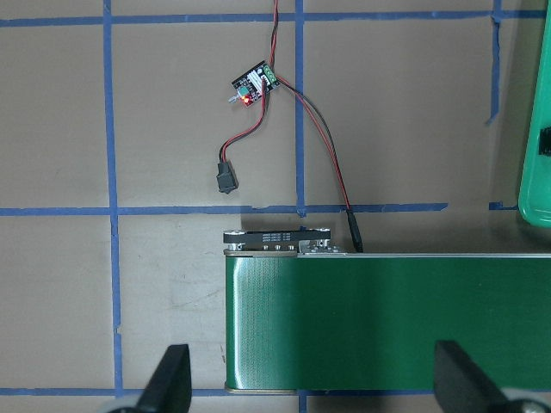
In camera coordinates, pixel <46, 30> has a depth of 50.7 cm.
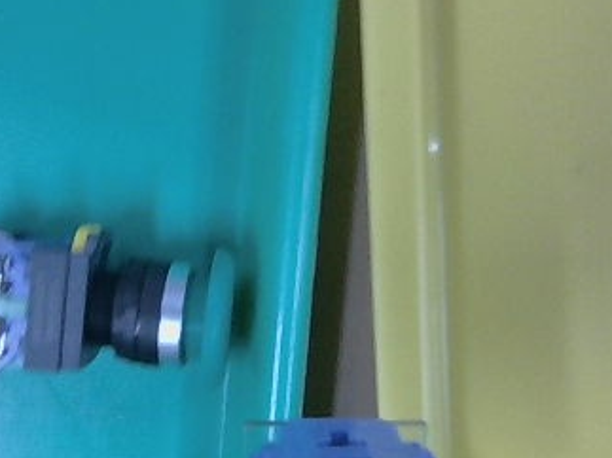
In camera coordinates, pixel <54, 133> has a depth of 25.3 cm.
